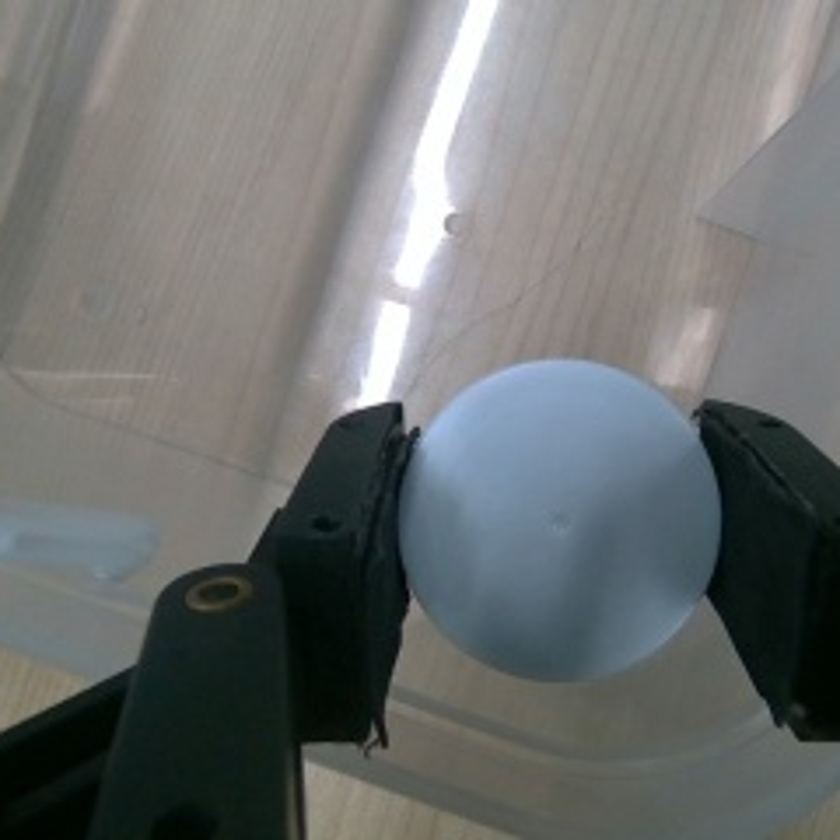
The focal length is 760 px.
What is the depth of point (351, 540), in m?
0.073
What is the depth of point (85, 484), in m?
0.185
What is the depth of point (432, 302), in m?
0.180
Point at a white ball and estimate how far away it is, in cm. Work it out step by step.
Position in the image: (558, 495)
Endpoints: (560, 362), (560, 677)
Size in pixels = 677 - 362 = 315 px
Actual size ≈ 3.7 cm
Depth = focal length × actual size / size in pixels = 760 × 3.7 / 315 = 8.9 cm
